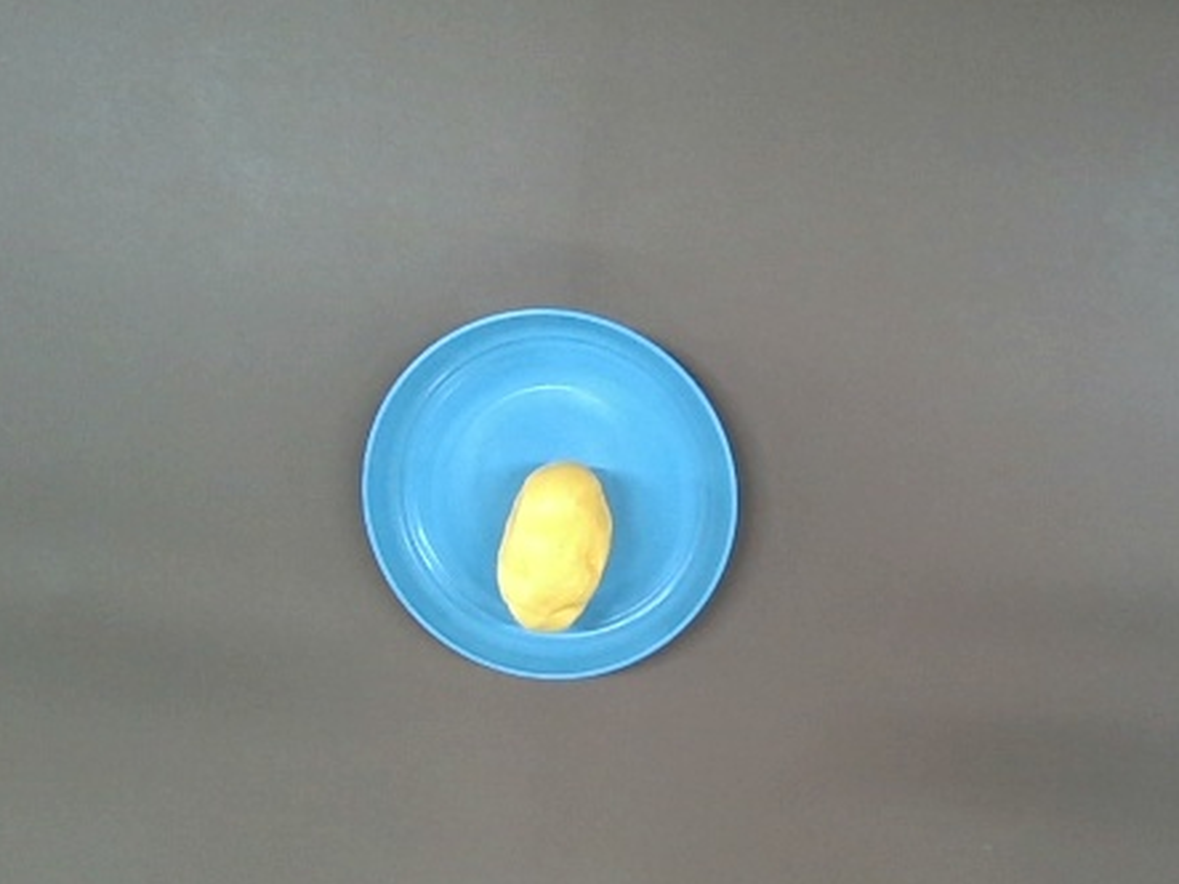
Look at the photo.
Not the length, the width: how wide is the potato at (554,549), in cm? 5.4 centimeters
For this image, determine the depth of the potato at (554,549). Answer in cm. 51.8 centimeters
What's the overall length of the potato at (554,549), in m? 0.090 meters
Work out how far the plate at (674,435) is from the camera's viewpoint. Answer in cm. 55.6 centimeters
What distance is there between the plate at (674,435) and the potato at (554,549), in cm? 9.3 centimeters
